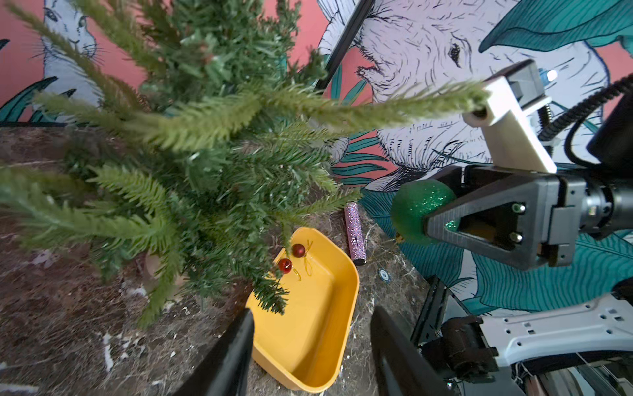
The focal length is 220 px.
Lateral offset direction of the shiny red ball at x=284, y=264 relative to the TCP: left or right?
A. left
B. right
A
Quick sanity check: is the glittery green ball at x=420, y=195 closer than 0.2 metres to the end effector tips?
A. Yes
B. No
A
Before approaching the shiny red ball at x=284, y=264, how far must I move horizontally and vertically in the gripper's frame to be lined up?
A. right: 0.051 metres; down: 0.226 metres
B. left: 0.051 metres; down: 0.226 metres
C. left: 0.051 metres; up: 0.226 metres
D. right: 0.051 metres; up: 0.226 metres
B
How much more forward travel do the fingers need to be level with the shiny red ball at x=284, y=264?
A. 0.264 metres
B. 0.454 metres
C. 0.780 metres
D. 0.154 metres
A
